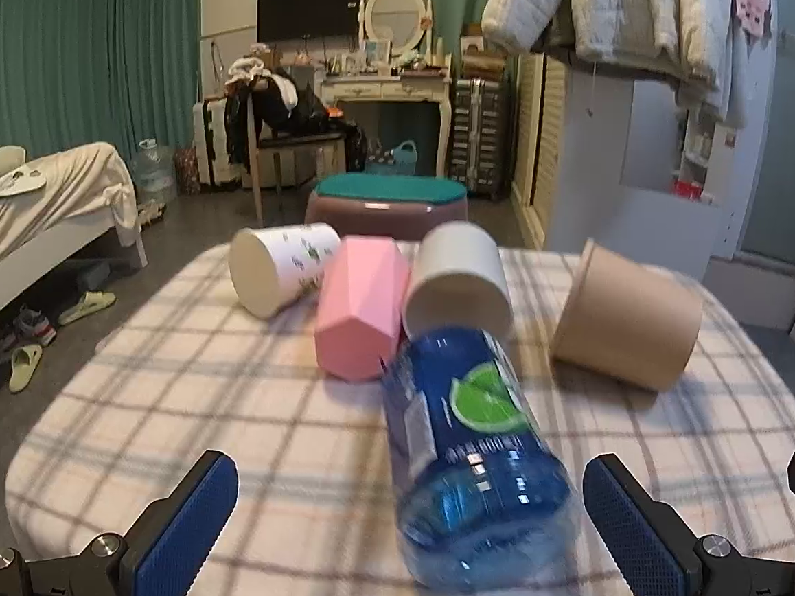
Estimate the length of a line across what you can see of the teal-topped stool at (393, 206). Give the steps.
Real size ~ 31.7 cm
Endpoints: (308, 200), (467, 212)
Size in the image = sqrt((467 - 308)**2 + (212 - 200)**2) = 159 px
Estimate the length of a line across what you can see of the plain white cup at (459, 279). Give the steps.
Real size ~ 6.1 cm
Endpoints: (410, 278), (506, 281)
Size in the image = sqrt((506 - 410)**2 + (281 - 278)**2) = 96 px
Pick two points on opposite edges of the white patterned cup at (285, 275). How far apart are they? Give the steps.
Real size ~ 6.4 cm
Endpoints: (281, 226), (288, 306)
Size in the image = sqrt((288 - 281)**2 + (306 - 226)**2) = 80 px
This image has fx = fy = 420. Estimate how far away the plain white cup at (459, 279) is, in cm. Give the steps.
Depth = focal length * real size / size in the image = 420 * 6.1 / 96 = 26.7 cm
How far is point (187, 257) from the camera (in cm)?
168.8
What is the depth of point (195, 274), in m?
0.402
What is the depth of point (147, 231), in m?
2.000
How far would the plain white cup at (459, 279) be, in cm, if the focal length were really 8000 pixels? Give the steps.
Depth = focal length * real size / size in the image = 8000 * 6.1 / 96 = 508.3 cm
